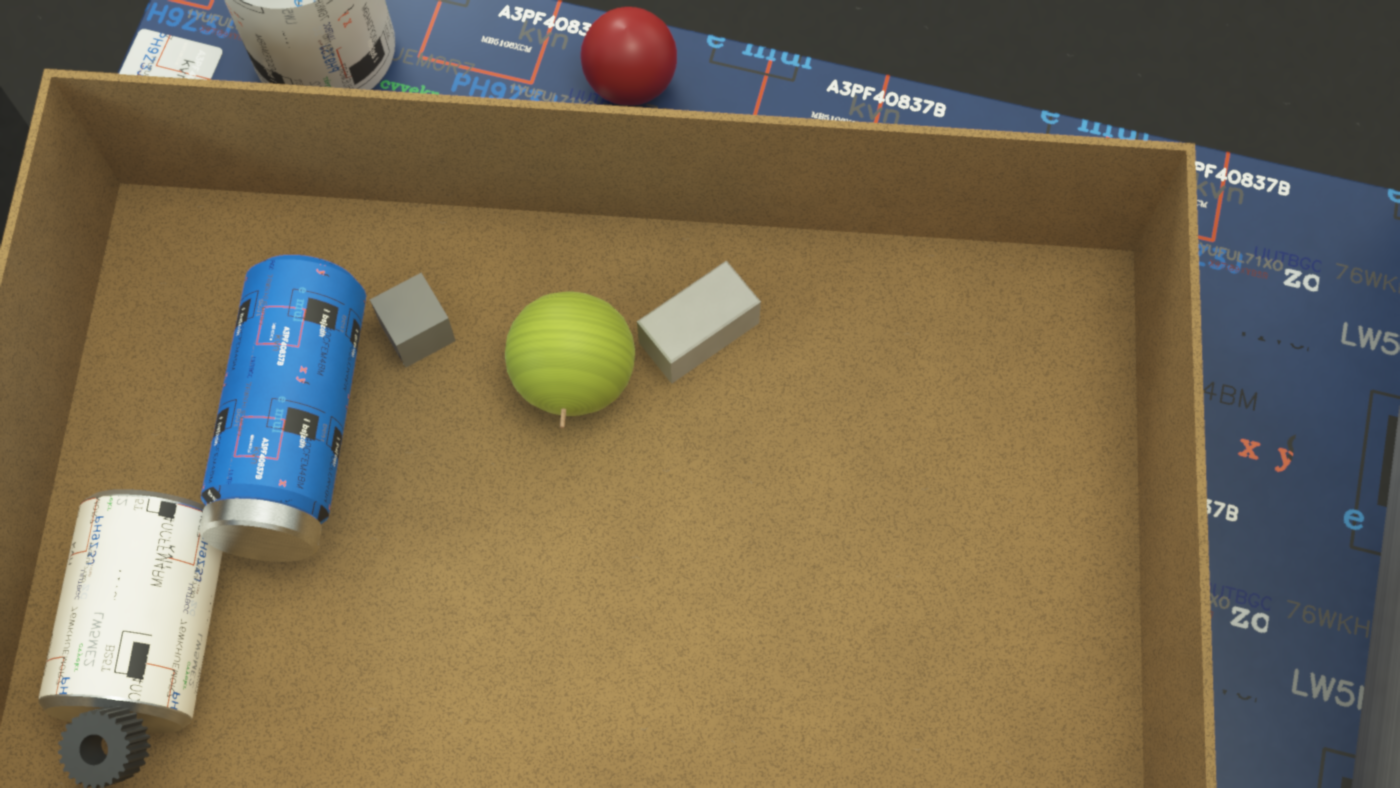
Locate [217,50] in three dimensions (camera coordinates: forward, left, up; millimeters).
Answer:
(1059, 292, 208)

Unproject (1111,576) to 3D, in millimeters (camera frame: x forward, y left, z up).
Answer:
(937, -221, -98)

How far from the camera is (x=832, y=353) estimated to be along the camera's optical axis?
0.98 m

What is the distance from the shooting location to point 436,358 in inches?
38.69

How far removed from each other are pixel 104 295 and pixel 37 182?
10.5 cm

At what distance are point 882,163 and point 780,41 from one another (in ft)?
3.81

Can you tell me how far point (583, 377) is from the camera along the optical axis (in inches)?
36.03

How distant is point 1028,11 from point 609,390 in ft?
4.29

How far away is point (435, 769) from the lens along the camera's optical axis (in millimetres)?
899

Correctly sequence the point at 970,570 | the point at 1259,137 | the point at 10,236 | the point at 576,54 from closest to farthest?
the point at 10,236 < the point at 970,570 < the point at 576,54 < the point at 1259,137

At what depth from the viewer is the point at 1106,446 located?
96.4 cm

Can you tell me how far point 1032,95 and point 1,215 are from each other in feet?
3.74

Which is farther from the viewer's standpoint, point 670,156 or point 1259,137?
point 1259,137

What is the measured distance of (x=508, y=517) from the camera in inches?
37.34

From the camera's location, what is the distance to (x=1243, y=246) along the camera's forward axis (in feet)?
3.32

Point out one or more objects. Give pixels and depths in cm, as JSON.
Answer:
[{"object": "block", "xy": [698, 321], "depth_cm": 95.7}, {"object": "ball", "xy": [628, 56], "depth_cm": 99.7}]

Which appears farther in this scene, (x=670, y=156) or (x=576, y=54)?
(x=576, y=54)

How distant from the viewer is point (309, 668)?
3.013ft
